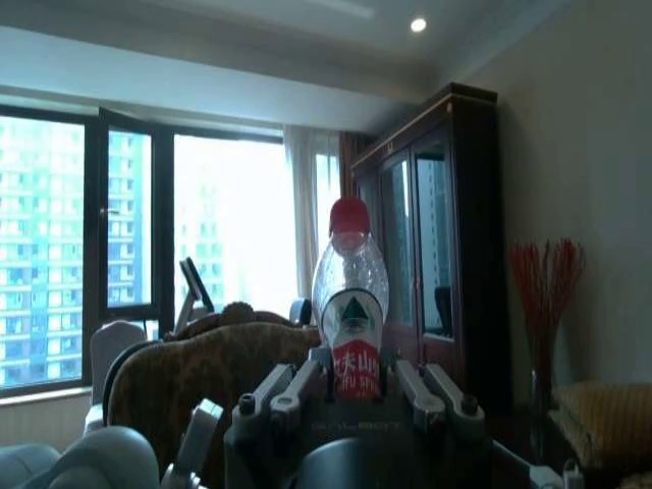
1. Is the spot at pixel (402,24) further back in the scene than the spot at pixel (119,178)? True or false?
False.
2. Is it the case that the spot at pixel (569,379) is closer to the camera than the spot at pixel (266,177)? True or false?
True.
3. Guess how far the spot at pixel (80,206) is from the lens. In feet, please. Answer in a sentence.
The camera is 9.4 ft from the spot at pixel (80,206).
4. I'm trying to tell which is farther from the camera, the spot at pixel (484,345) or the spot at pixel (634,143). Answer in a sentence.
The farther one is the spot at pixel (484,345).
